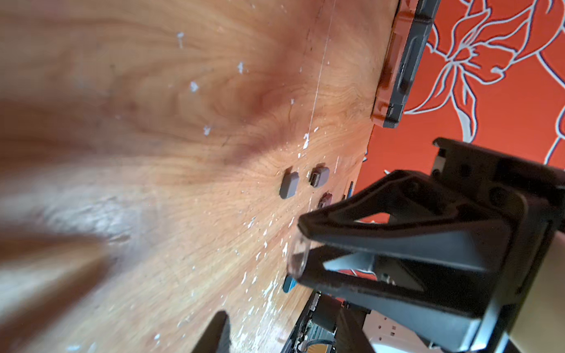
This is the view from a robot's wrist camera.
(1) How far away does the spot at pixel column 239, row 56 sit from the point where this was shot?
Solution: 4.2 inches
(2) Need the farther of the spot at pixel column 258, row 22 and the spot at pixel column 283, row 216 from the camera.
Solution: the spot at pixel column 283, row 216
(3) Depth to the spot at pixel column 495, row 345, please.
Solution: 5.5 inches
